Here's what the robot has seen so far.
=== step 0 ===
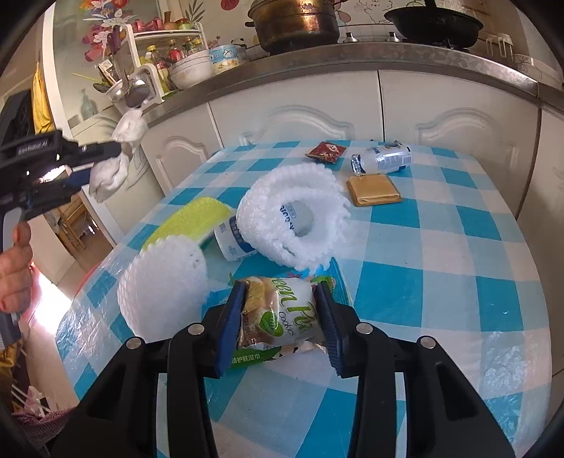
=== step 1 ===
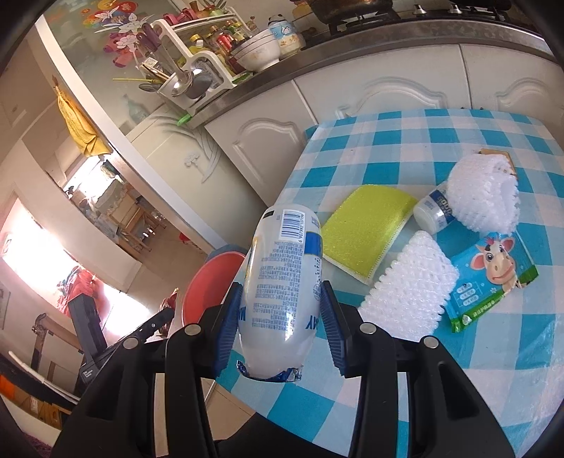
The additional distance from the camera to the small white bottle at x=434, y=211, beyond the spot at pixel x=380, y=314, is 2.6 centimetres.
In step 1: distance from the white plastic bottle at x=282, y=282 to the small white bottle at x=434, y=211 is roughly 17.7 centimetres
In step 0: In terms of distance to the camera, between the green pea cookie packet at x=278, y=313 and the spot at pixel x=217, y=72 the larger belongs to the spot at pixel x=217, y=72.
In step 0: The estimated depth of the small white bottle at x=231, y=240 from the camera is 18.8 centimetres.
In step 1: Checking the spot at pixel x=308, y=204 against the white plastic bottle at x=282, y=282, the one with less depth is the white plastic bottle at x=282, y=282.
